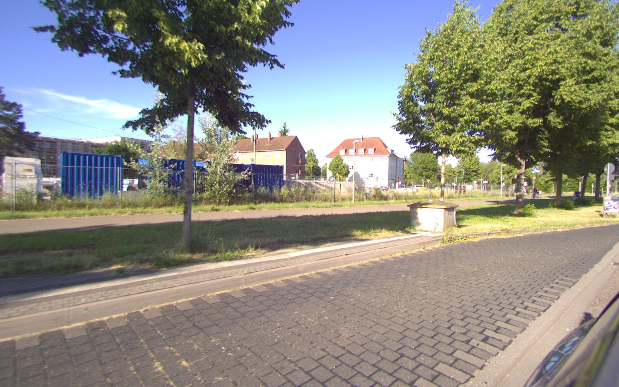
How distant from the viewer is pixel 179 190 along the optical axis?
1751cm

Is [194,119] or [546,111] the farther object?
[546,111]

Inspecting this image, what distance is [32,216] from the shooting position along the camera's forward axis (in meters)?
11.3

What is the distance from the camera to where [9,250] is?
6.10 m

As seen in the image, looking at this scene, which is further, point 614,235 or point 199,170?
point 199,170

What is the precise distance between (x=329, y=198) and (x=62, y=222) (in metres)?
16.0

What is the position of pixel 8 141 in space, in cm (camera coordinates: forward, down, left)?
(5332, -777, 4946)

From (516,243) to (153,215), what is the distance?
12.6 m

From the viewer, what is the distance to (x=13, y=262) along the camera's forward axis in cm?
503

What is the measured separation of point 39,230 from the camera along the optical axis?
8574mm

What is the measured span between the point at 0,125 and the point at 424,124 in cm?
6966

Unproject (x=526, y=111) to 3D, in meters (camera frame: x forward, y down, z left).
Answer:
(15.85, -3.71, -10.96)

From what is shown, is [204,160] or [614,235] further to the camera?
[204,160]

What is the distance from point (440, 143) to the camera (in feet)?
36.4

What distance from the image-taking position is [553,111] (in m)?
16.6

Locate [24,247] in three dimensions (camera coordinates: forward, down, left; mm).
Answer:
(6232, 1081, 5473)

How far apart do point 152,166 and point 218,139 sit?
12.3 feet

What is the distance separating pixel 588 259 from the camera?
689 centimetres

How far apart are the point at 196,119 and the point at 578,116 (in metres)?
19.9

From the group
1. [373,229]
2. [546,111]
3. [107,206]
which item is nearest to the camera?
[373,229]

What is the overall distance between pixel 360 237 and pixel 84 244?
624 centimetres

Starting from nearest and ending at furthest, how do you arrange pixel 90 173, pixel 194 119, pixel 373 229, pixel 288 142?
pixel 194 119 < pixel 373 229 < pixel 90 173 < pixel 288 142

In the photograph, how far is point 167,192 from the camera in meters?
16.0
